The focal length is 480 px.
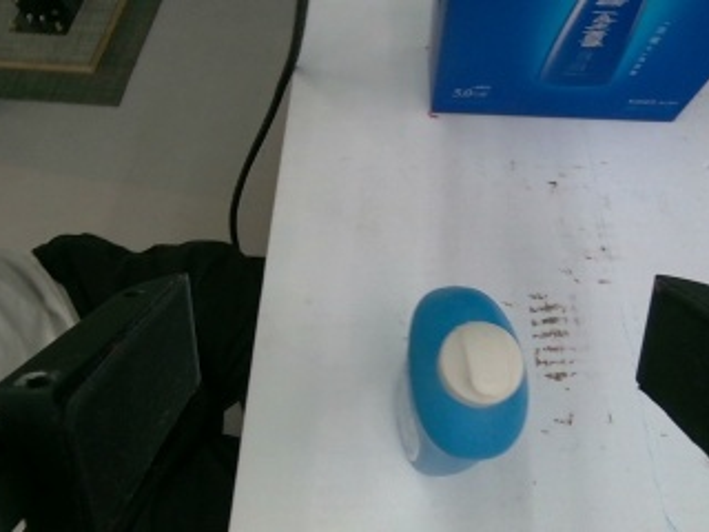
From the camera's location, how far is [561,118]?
1.556ft

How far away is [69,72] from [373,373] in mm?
1516

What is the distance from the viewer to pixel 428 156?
1.509 feet

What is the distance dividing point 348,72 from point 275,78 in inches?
38.87

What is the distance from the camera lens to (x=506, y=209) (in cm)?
43.3

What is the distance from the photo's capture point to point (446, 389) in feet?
0.640

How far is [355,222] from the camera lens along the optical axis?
433 mm

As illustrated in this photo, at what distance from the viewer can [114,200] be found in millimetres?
1257

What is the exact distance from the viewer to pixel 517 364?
0.596 feet

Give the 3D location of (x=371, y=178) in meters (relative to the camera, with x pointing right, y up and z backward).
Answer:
(0.016, 0.082, -0.452)

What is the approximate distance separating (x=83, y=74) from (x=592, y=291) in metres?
1.557

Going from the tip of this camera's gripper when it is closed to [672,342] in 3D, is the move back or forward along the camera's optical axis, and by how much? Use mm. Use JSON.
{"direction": "back", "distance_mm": 29}

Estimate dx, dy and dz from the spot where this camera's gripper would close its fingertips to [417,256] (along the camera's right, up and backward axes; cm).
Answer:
(4.2, 1.5, -30.4)

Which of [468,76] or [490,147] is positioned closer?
[468,76]

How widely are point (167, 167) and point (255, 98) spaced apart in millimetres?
317

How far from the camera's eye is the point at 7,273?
45.7 centimetres

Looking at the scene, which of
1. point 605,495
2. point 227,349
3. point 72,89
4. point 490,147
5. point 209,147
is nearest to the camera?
point 605,495

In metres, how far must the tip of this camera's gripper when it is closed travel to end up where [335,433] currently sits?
0.274

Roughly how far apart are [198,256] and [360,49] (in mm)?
287

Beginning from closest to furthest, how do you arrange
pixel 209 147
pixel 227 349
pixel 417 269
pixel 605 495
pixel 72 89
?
pixel 605 495 < pixel 417 269 < pixel 227 349 < pixel 209 147 < pixel 72 89

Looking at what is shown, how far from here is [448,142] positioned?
0.466 metres

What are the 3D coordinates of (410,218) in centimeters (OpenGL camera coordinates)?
(5.1, 4.3, -43.2)

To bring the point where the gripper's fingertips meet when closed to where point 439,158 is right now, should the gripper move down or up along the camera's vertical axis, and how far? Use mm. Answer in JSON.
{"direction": "up", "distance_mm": 109}

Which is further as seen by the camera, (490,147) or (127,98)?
(127,98)

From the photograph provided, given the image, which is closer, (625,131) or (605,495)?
(605,495)

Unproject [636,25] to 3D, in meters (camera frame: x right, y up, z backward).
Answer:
(0.225, 0.191, -0.372)

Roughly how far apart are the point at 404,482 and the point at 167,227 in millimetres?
1038
